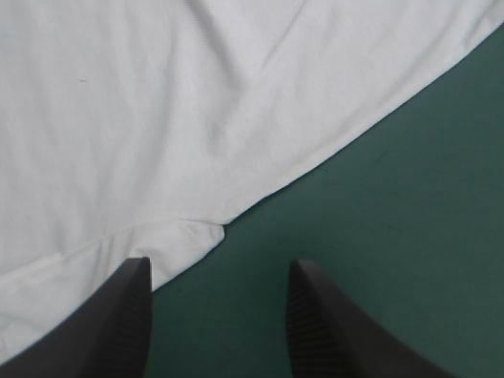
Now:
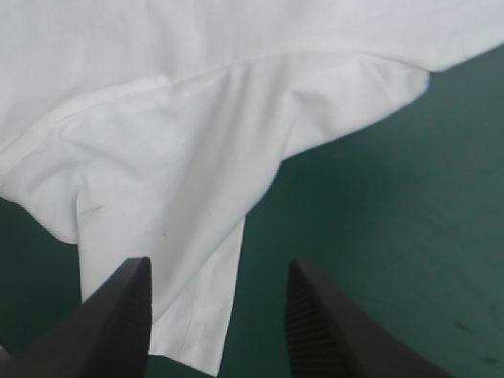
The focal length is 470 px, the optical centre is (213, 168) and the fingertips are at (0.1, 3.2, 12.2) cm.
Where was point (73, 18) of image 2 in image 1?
out of view
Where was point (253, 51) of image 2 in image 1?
[115, 228]
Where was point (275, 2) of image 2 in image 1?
[125, 194]
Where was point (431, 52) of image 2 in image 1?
[218, 213]
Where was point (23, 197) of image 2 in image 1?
out of view
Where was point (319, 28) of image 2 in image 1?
[153, 207]
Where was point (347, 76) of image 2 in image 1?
[172, 235]
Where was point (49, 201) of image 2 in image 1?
out of view
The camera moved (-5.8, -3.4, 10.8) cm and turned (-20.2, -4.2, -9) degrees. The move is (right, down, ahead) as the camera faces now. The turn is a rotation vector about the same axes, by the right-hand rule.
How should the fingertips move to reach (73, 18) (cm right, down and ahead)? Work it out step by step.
In image 1: out of view, so can't triangulate
Depth ≈ 23.7 cm
Right of the camera = (x - centre x) × depth / focal length = (73 - 213) × 23.7 / 470 = -7.1 cm
Down from the camera = (y - centre y) × depth / focal length = (18 - 168) × 23.7 / 470 = -7.6 cm
Offset = (right, down, depth) - fingertips = (-7.1, -7.6, 23.7) - (0.1, 3.2, 12.2) = (-7.2, -10.8, 11.5) cm
Between the fingers? no
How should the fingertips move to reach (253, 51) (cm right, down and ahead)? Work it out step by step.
In image 1: (115, 228)
Lens distortion: small
Without the rotation = (115, 228) rotated by (20.2, 4.2, 9) degrees = (154, 47)
Shift in x = 154 - 253 = -99 px
Pixels from centre = 154 - 213 = -59 px
Depth = (focal length × move right - pixels from centre × move ahead) / shift = (470 × (-5.8) - (-59) × 10.8) / (-99) = (-2726 - (-637.2)) / (-99) = -2088.8 / (-99) = 21.1 cm
Right of the camera = (x - centre x) × depth / focal length = (253 - 213) × 21.1 / 470 = 1.8 cm
Down from the camera = (y - centre y) × depth / focal length = (51 - 168) × 21.1 / 470 = -5.3 cm
Offset = (right, down, depth) - fingertips = (1.8, -5.3, 21.1) - (0.1, 3.2, 12.2) = (1.7, -8.5, 8.9) cm
Between the fingers? no
